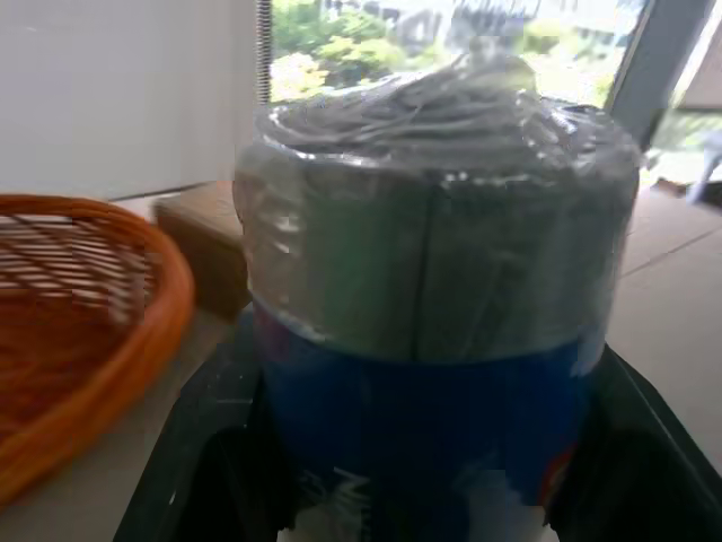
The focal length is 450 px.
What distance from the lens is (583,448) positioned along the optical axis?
0.214 ft

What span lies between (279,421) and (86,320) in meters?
0.270

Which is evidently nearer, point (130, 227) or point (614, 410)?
point (614, 410)

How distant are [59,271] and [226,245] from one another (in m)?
0.115

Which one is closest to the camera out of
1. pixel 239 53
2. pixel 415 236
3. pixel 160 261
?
pixel 415 236

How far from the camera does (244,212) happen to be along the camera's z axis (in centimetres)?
6.5

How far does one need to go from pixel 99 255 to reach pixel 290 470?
0.939ft

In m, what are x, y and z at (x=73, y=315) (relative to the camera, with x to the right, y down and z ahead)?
(-0.182, 0.027, 0.279)

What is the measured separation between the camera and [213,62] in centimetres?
56.3

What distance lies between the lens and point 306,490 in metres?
0.062

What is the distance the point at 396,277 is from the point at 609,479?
0.042 meters

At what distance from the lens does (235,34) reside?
0.565 meters

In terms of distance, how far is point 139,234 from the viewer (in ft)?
0.929

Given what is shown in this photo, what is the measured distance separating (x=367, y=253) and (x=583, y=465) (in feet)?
0.148

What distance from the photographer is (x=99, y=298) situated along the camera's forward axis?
0.935ft

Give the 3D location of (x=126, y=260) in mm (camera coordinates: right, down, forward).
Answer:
(-152, -8, 286)

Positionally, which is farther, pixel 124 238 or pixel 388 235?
pixel 124 238

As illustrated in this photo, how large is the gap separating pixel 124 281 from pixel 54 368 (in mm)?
63

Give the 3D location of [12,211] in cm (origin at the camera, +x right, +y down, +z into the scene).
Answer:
(-23.2, -4.1, 29.2)

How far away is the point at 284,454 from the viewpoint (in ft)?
0.205

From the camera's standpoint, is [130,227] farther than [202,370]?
Yes

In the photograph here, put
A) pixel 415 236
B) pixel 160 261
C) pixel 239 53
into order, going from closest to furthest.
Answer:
1. pixel 415 236
2. pixel 160 261
3. pixel 239 53

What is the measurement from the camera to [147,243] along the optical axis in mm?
279
